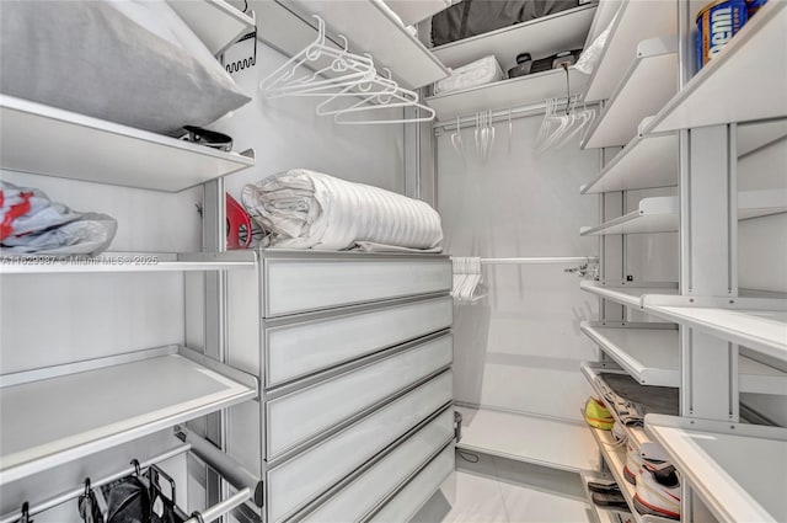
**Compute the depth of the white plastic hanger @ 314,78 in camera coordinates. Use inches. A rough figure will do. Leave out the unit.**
52

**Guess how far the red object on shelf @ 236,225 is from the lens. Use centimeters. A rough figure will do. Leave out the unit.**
112

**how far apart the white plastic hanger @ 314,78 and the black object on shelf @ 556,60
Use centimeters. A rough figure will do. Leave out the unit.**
100

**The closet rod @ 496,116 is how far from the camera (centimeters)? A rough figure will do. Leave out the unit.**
199

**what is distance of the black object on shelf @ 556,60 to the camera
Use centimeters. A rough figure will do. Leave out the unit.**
171

